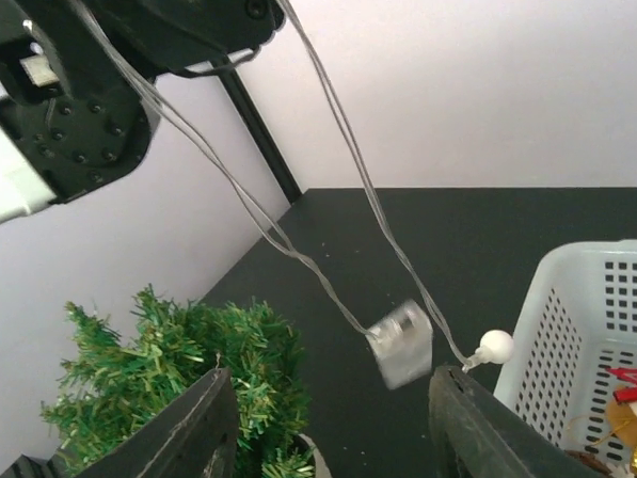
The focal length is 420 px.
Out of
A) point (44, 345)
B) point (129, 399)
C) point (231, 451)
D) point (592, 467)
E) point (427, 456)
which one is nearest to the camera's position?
point (231, 451)

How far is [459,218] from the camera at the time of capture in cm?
67.6

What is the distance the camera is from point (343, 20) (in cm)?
65.1

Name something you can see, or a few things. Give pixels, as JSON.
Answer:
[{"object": "light string", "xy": [400, 346]}]

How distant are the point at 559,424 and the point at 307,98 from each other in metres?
0.667

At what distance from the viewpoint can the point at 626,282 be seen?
0.380 metres

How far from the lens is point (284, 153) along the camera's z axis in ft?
3.194

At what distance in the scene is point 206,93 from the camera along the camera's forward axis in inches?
33.97

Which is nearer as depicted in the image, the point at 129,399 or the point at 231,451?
the point at 231,451

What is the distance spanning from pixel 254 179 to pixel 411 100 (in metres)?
0.424

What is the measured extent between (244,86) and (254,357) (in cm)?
72.9

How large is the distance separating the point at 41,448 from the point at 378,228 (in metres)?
0.689

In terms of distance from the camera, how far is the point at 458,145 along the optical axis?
2.246ft

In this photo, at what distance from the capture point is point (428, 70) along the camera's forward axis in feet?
2.053

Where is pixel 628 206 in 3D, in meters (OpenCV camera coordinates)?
(0.410, -0.043, 0.541)

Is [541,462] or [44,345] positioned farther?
[44,345]

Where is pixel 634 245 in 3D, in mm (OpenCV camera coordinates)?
(283, 6, 367)

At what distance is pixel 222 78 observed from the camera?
2.882ft
